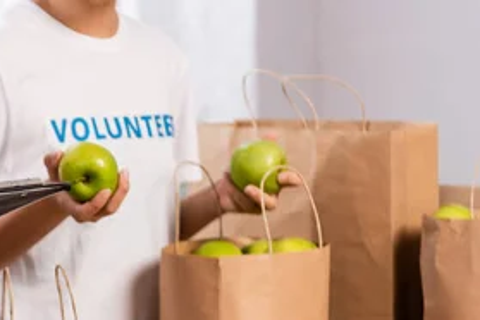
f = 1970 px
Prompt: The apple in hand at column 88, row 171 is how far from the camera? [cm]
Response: Estimated at 218.1 cm.

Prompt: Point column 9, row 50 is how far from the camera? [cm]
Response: Estimated at 235.3 cm.

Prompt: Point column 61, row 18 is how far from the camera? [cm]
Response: Estimated at 243.6 cm.

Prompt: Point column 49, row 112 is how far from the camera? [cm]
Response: Estimated at 234.9 cm.

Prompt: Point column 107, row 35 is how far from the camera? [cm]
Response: Estimated at 246.9 cm.

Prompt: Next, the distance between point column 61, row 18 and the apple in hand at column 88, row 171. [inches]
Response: 12.5 in or so.

